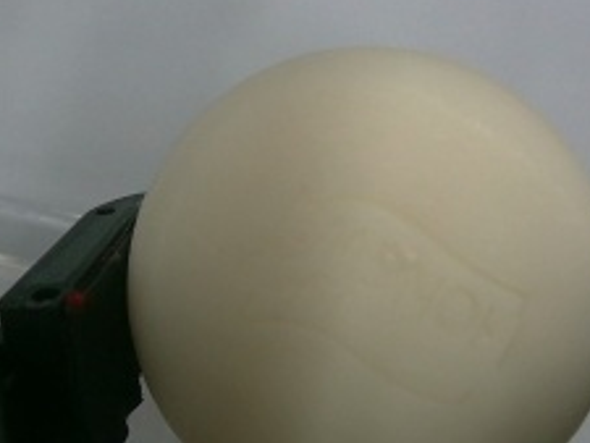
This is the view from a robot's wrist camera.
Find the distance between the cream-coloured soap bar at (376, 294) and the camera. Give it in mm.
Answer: 68
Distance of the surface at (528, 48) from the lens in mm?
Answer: 142
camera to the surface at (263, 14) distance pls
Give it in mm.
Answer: 144
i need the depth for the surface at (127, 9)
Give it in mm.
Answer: 146
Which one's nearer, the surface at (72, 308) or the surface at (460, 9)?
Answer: surface at (72, 308)
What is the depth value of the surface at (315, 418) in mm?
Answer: 70
